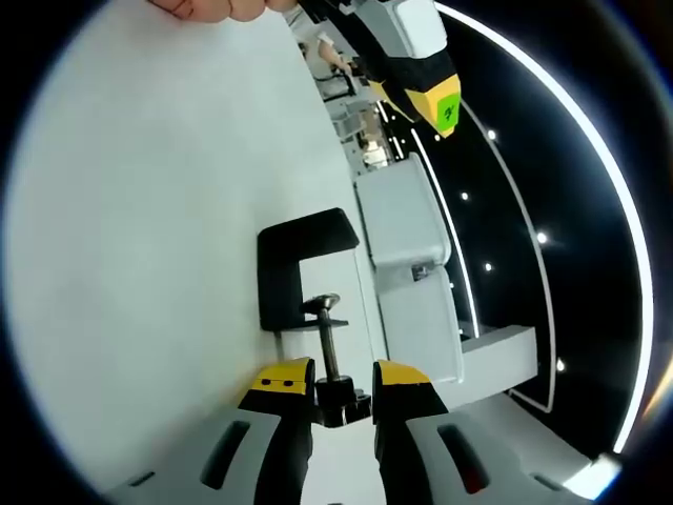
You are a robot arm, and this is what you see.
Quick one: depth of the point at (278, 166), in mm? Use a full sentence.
From the viewpoint of this photo, the point at (278, 166) is 166 mm away.
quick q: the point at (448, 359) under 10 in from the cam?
no
